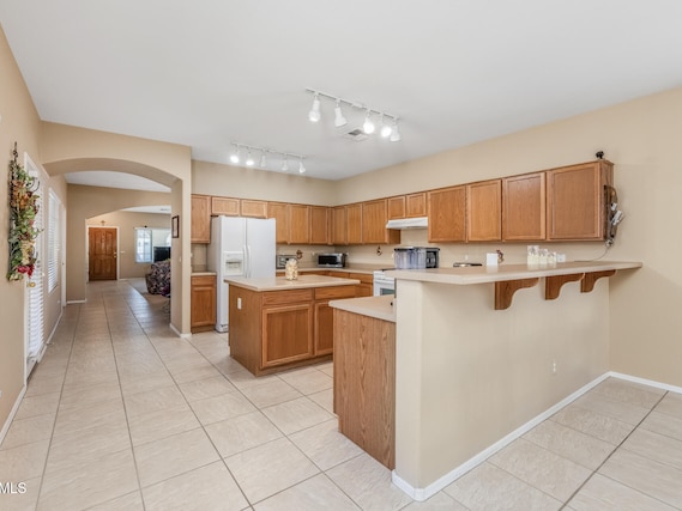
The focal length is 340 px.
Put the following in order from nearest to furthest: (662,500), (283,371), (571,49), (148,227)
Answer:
1. (662,500)
2. (571,49)
3. (283,371)
4. (148,227)

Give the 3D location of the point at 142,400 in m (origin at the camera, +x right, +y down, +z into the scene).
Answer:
(-1.70, 1.24, 2.81)

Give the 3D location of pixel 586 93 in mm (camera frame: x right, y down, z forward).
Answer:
(2272, -1504, 3267)

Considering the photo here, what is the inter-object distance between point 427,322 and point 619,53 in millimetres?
2599

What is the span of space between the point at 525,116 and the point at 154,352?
5113 mm

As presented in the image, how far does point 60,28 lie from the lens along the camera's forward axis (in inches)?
86.5

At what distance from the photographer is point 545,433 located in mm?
2450

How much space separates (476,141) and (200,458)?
4.63 metres

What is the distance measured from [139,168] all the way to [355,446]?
440 centimetres

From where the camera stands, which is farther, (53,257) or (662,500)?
(53,257)

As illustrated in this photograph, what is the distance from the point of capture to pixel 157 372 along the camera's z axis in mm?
3437

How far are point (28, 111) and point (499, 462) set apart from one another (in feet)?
15.6

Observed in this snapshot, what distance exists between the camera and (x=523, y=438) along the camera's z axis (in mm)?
2380

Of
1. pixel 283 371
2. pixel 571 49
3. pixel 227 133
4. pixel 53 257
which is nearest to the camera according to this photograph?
pixel 571 49

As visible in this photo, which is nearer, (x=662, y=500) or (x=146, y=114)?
(x=662, y=500)

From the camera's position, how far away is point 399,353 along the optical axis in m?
1.86

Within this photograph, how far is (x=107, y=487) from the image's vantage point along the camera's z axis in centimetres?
177

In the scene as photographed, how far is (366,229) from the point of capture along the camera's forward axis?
6.23 meters

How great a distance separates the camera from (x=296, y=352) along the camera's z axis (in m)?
3.58

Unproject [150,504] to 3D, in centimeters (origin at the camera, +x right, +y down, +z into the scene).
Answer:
(-97, 126, 167)

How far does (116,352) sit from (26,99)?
2859mm

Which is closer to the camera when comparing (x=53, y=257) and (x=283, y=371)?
(x=283, y=371)

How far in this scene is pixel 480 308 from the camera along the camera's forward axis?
2073 mm
